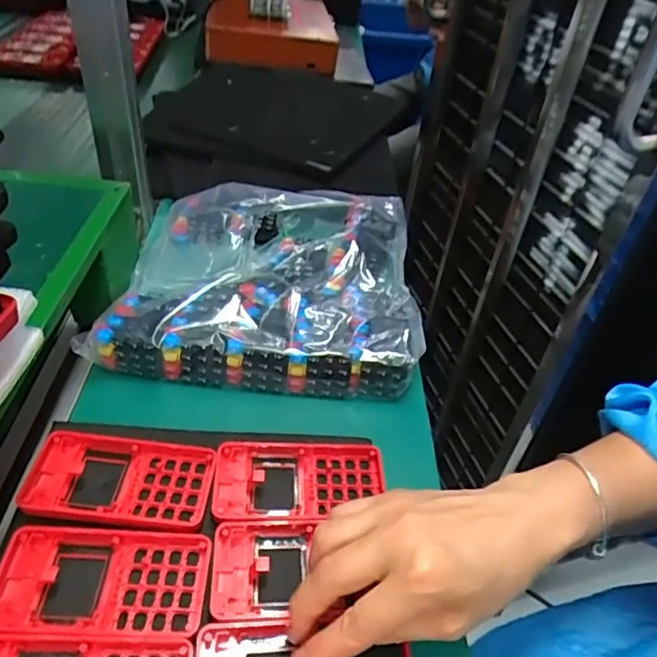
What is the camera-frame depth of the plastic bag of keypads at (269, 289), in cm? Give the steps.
Edge pixels: (71, 342), (412, 373)
Actual size across the view: about 34.8 cm
Size in pixels = sqrt((412 - 71)^2 + (373 - 342)^2) = 342 px
Focal length: about 560 px
Distance = focal length * actual size / size in pixels = 560 * 34.8 / 342 = 57.0 cm
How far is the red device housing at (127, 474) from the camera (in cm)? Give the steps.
Edge pixels: (30, 470), (209, 495)
Actual size across the view: about 12.5 cm
Size in pixels = sqrt((209 - 30)^2 + (495 - 470)^2) = 181 px
Distance = focal length * actual size / size in pixels = 560 * 12.5 / 181 = 38.7 cm
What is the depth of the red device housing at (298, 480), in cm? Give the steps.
Edge pixels: (213, 481), (384, 479)
Actual size across the view: about 12.3 cm
Size in pixels = sqrt((384 - 213)^2 + (481 - 479)^2) = 171 px
Distance = focal length * actual size / size in pixels = 560 * 12.3 / 171 = 40.3 cm
